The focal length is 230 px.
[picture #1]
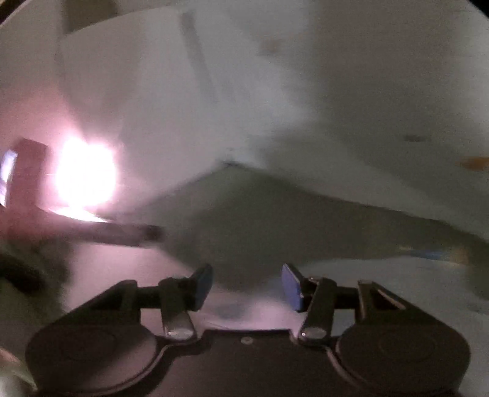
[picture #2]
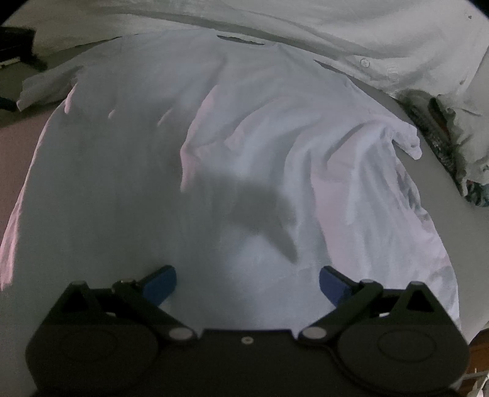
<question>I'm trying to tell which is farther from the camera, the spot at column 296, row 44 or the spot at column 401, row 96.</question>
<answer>spot at column 401, row 96</answer>
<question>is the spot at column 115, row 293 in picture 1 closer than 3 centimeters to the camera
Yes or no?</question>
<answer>No.</answer>
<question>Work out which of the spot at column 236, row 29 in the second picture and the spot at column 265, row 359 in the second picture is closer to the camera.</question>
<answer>spot at column 265, row 359 in the second picture</answer>
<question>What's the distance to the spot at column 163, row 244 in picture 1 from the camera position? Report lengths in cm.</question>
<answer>48.5</answer>
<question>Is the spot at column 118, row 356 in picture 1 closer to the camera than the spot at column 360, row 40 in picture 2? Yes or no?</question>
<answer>Yes.</answer>
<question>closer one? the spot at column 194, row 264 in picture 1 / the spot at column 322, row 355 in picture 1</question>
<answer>spot at column 322, row 355 in picture 1</answer>
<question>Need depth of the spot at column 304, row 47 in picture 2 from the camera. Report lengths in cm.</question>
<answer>42.6</answer>
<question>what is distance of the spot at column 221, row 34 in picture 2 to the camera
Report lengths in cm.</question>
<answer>39.8</answer>
